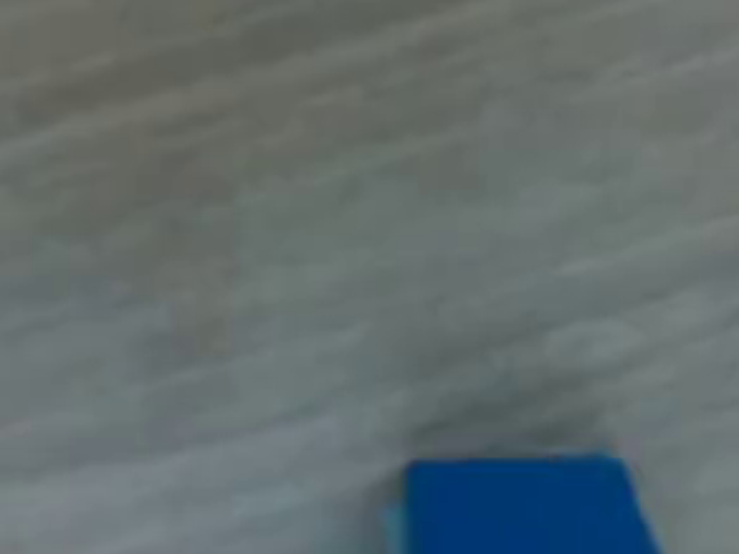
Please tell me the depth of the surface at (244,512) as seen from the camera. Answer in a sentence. From where the picture was taken, the surface at (244,512) is about 18.1 centimeters away.
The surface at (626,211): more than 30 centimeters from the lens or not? no
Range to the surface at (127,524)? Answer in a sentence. In this image, the depth of the surface at (127,524) is roughly 18.1 centimeters.
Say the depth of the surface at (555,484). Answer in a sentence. Measured from the camera, the surface at (555,484) is 17.4 centimeters away.
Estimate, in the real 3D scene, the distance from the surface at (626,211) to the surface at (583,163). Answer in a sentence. The distance of the surface at (626,211) from the surface at (583,163) is about 0.8 centimeters.
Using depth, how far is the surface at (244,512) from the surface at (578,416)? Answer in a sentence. From the surface at (244,512) to the surface at (578,416) it is 4.0 centimeters.
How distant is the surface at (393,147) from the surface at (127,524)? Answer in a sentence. The distance of the surface at (127,524) from the surface at (393,147) is about 5.6 centimeters.
